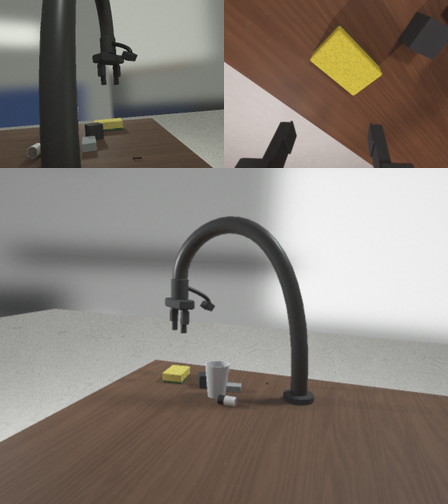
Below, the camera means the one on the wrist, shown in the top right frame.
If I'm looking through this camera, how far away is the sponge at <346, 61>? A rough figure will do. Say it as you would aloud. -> Twenty-two centimetres
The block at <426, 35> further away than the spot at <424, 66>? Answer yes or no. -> No
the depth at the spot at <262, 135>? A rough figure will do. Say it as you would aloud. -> One hundred forty-one centimetres
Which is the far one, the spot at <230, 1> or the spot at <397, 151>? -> The spot at <397, 151>
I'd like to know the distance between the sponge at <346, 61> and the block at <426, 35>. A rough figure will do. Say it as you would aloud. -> Eleven centimetres
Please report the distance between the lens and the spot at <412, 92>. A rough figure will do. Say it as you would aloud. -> Twenty-eight centimetres
